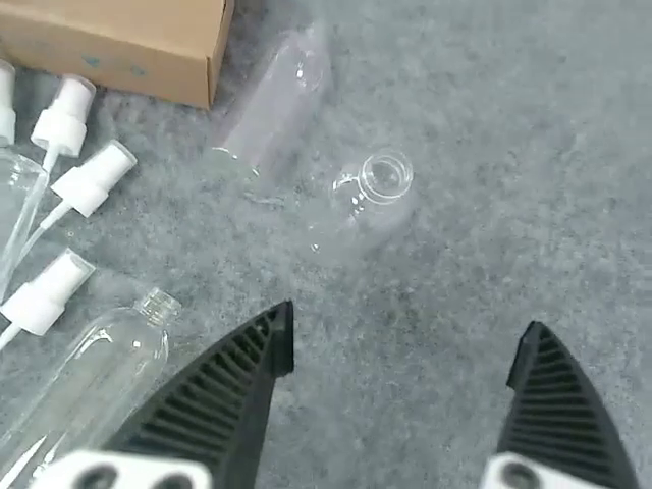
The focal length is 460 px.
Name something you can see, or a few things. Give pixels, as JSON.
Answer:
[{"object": "clear plastic bottle", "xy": [273, 102]}]

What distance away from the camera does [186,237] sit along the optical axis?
269 millimetres

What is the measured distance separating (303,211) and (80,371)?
15.0 centimetres

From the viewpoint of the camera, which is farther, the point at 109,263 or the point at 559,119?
the point at 559,119

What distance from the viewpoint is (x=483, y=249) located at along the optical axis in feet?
1.007

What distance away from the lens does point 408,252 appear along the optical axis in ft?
0.968

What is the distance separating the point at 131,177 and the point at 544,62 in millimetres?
312

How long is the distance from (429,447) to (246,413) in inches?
8.15

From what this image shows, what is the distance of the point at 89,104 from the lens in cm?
26.8

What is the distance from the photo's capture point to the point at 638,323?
0.319 m

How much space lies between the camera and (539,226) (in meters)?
0.320

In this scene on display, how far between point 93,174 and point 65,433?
5.34 inches

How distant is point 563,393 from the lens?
3.73 inches

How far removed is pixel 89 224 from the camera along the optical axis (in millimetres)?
260

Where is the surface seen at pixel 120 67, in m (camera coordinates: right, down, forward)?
(-0.114, -0.095, 0.245)

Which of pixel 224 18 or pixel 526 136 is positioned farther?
pixel 526 136

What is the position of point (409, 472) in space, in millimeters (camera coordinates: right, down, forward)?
(42, 129, 262)
